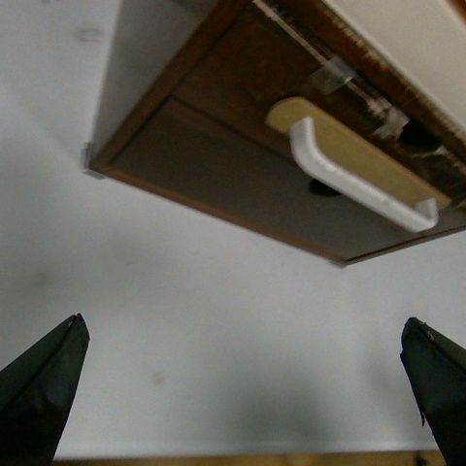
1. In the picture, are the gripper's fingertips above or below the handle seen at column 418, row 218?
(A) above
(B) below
(B) below
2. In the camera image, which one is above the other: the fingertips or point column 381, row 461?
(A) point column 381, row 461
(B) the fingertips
(B) the fingertips
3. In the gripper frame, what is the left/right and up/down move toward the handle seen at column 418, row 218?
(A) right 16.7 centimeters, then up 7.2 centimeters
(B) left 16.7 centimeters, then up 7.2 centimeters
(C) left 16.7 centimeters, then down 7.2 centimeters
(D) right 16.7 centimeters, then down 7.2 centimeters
(D) right 16.7 centimeters, then down 7.2 centimeters
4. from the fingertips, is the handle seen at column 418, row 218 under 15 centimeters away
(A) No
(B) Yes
(A) No
